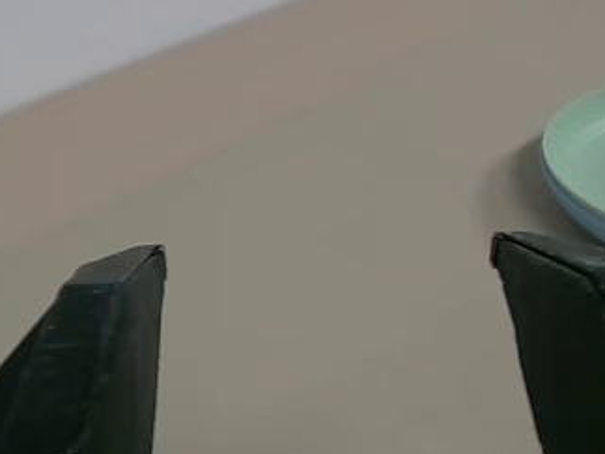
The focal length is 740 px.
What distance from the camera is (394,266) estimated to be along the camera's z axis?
1.212ft

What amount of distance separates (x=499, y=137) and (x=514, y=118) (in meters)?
0.026

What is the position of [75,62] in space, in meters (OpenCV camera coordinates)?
(-0.197, -0.143, 0.622)

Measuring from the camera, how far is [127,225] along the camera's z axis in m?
0.417

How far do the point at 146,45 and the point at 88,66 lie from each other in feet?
0.200

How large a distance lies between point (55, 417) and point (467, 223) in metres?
0.351

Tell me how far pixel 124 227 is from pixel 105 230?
0.011m

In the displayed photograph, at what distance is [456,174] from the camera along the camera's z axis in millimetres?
434

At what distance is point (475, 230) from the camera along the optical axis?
0.389 metres

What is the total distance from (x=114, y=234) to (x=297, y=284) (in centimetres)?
11.7

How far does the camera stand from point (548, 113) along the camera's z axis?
0.488m

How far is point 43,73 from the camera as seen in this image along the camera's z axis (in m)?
0.604

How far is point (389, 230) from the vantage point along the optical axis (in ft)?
1.292

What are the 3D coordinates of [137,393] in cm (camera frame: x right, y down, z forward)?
(-1.8, 1.8, 7.8)

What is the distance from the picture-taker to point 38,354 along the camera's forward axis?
0.069m

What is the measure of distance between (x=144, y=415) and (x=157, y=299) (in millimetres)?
18

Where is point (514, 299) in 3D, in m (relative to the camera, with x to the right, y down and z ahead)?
(0.028, 0.010, 0.101)

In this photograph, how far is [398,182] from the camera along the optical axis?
1.423ft
